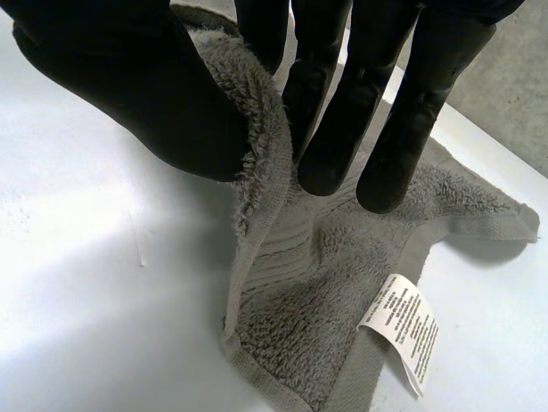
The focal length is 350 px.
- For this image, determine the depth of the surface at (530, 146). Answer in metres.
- approx. 0.549 m
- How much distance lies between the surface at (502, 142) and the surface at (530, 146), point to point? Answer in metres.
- approx. 0.039 m
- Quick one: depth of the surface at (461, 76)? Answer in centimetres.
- approx. 59.6 cm
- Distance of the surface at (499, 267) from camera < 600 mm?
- yep
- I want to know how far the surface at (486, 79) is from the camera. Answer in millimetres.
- approx. 571 mm
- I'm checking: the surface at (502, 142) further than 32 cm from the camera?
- yep
